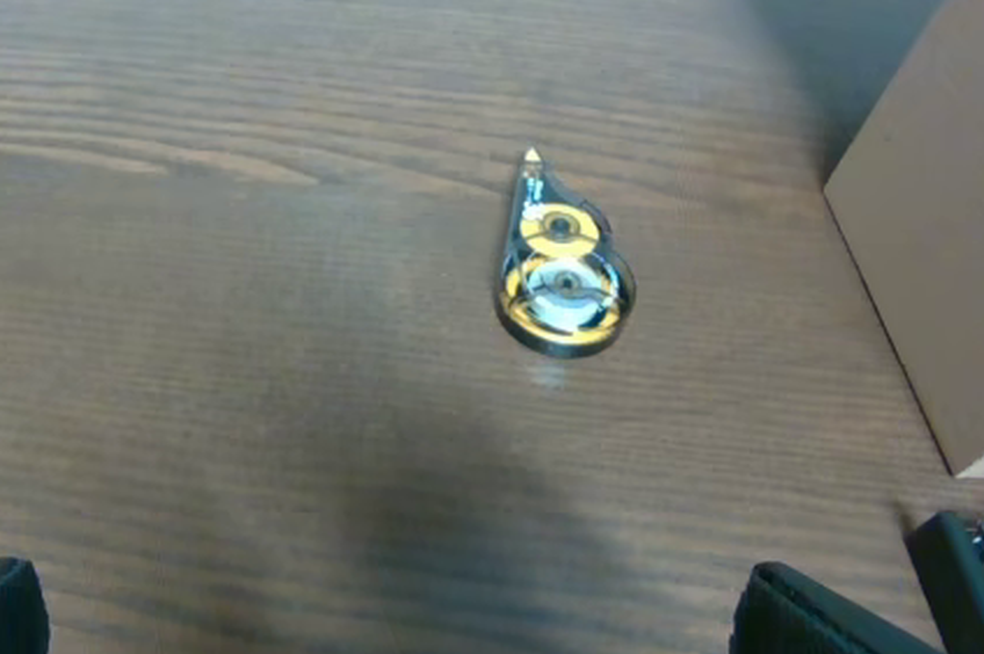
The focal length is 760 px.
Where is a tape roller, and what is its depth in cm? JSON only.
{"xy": [567, 286], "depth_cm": 25.8}
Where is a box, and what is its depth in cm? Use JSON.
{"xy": [973, 186], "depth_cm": 22.6}
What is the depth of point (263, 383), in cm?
24.5
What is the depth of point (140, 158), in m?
0.31
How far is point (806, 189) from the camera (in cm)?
31.1
